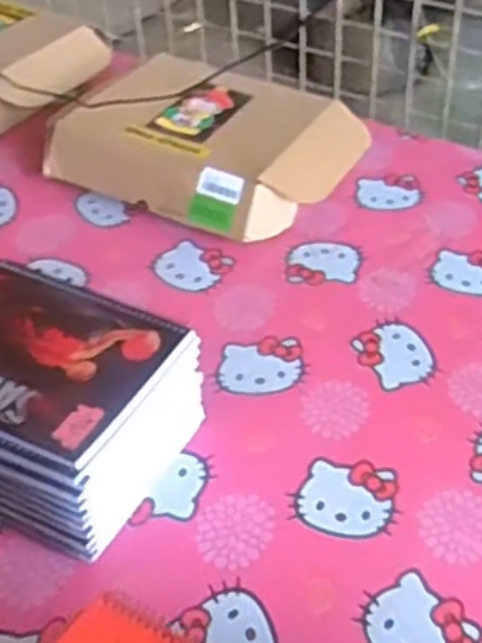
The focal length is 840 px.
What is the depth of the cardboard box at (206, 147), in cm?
100.4
